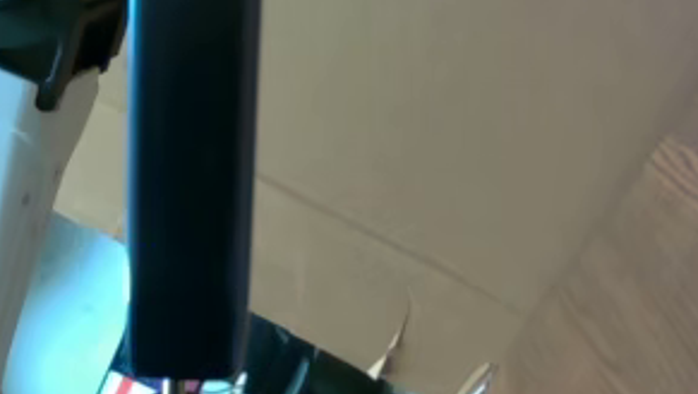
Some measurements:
Depth to the spot at 327,63, please.
Options: 48.1 cm | 84.3 cm | 27.4 cm | 147.9 cm

84.3 cm

So how far away from us is the spot at 80,330 in this picture?
Options: 202.5 cm | 1205.7 cm | 665.2 cm | 367.0 cm

367.0 cm

how far away is the spot at 576,311 from the camera in this shot
Options: 78.9 cm | 12.4 cm | 42.6 cm | 23.0 cm

78.9 cm

Which one is farther, camera-wise: the spot at 277,270 or the spot at 49,114?
Options: the spot at 277,270 | the spot at 49,114

the spot at 277,270

